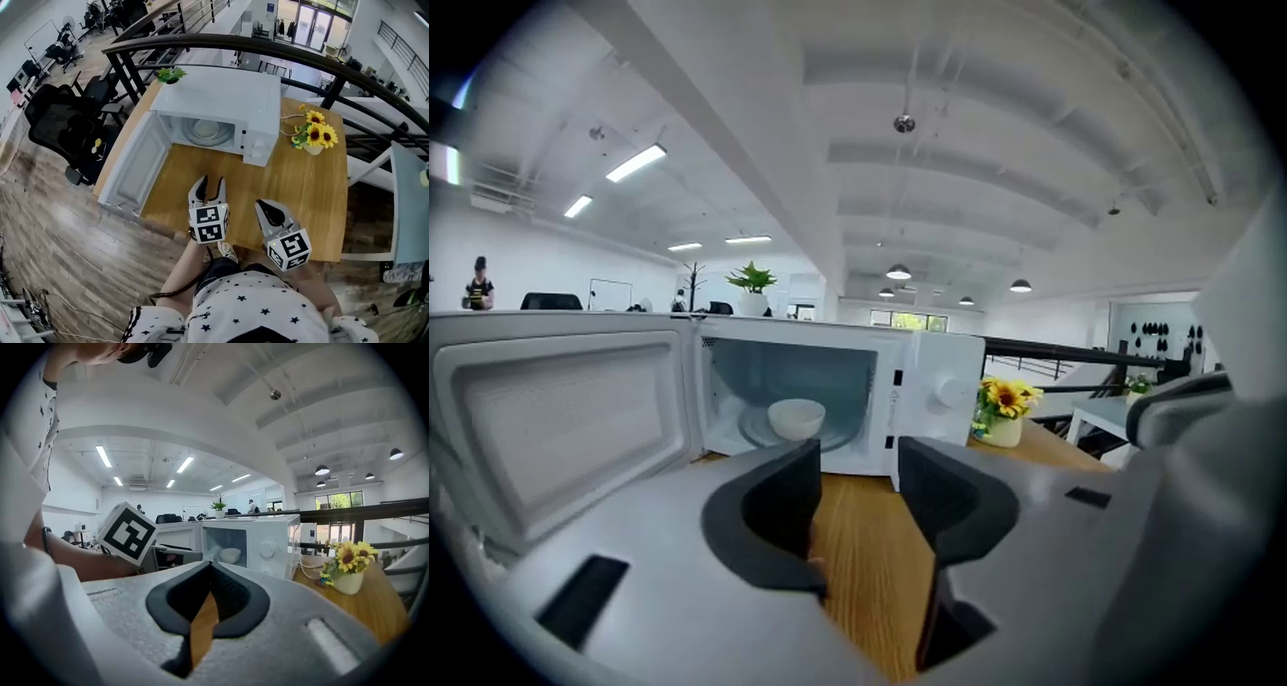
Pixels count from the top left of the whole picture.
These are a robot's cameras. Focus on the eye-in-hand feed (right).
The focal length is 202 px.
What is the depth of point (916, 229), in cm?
444.6
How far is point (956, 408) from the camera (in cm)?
25.5
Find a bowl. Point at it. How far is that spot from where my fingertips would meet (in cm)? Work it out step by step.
Where the fingertips would meet: pixel (873, 435), depth ≈ 11.0 cm
Bowl: pixel (795, 417), depth ≈ 33.5 cm
Forward = object depth − fingertip depth = 33.5 − 11.0 = 22.5 cm
Right of the fingertips ≈ -12.0 cm
Down from the fingertips ≈ 7.9 cm
Distance = √(forward² + right² + down²) = √(22.5² + (-12.0)² + 7.9²) = 26.7 cm
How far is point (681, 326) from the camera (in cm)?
23.9
